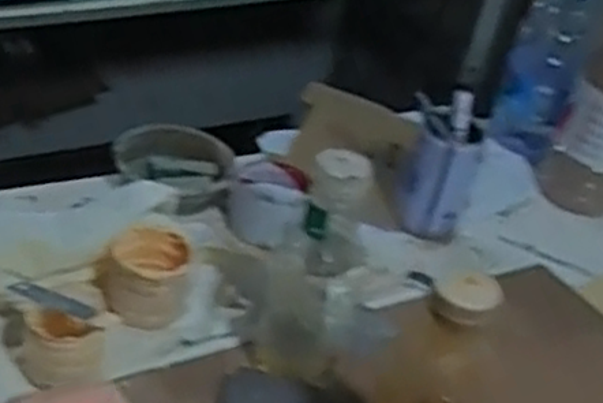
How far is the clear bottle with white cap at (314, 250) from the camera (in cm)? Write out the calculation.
Edge pixels: (339, 149), (298, 378)
True size ≈ 17.9 cm
Size in the image = √((339 − 298)² + (378 − 149)²) = 233 px
Focal length ≈ 930 px
Distance from the camera = focal length × true size / size in the image = 930 × 17.9 / 233 = 71.4 cm
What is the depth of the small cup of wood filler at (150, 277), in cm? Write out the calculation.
Edge pixels: (144, 224), (144, 329)
True size ≈ 9.3 cm
Size in the image = 329 − 224 = 105 px
Distance from the camera = focal length × true size / size in the image = 930 × 9.3 / 105 = 82.4 cm
